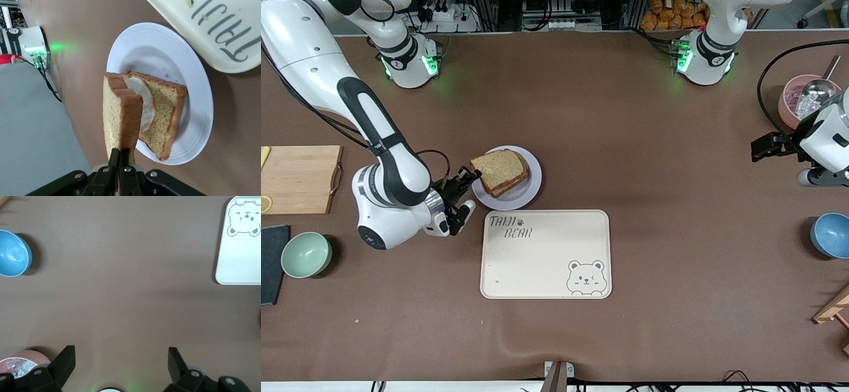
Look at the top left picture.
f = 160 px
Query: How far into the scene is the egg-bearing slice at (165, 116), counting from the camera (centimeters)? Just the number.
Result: 21.5
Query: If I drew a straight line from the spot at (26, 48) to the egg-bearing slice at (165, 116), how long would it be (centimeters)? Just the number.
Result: 89.9
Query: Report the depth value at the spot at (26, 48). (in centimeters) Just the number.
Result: 82.1
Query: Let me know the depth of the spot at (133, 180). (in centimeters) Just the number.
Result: 10.0
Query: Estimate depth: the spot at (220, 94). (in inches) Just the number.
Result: 7.5
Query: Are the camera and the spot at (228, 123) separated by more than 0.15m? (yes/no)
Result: yes
